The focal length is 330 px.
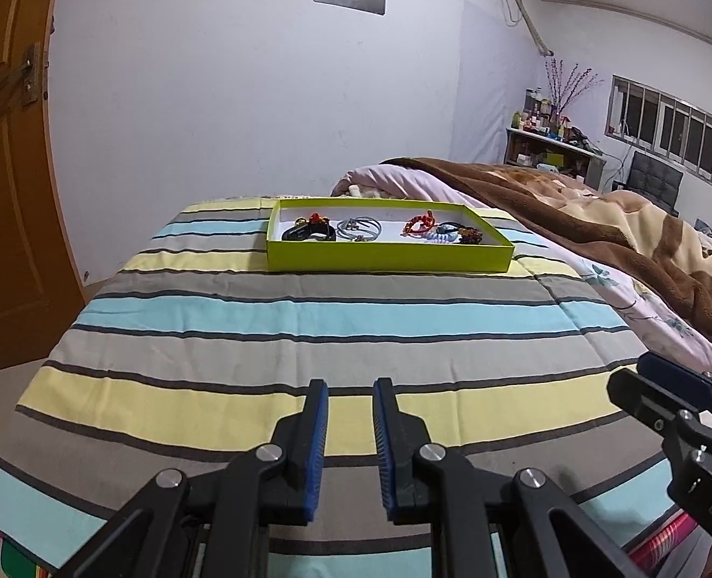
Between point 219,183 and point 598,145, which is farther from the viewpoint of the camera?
point 598,145

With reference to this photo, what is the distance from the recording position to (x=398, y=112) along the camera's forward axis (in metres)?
1.550

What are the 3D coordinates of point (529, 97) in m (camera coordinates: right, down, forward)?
(1.422, -1.586, 2.106)

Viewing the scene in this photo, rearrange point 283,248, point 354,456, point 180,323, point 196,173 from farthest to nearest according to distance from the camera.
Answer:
point 196,173 > point 283,248 > point 180,323 > point 354,456

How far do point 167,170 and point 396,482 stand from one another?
4.396 ft

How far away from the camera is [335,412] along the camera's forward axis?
7.50 inches

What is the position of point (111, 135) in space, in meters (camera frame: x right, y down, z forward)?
(-0.884, -0.573, 0.863)

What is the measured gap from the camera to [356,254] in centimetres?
33.0

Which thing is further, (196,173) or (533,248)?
(196,173)

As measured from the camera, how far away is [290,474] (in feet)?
0.232

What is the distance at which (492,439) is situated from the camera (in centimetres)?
17.6

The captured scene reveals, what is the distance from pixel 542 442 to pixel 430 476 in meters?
0.153

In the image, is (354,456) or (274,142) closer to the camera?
(354,456)

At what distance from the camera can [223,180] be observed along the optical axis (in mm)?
1229

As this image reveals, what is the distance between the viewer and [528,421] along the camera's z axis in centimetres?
18.7

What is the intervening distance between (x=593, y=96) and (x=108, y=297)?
3.041 metres

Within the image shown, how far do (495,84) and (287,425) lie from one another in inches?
99.10

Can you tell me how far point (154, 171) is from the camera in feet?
3.408

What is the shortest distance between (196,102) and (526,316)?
1.278 metres

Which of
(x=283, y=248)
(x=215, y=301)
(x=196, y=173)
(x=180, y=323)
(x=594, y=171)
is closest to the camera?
(x=180, y=323)

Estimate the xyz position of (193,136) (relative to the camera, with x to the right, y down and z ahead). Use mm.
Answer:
(-619, -593, 1066)

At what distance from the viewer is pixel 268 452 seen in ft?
0.241

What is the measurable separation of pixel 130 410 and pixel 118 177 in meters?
1.197
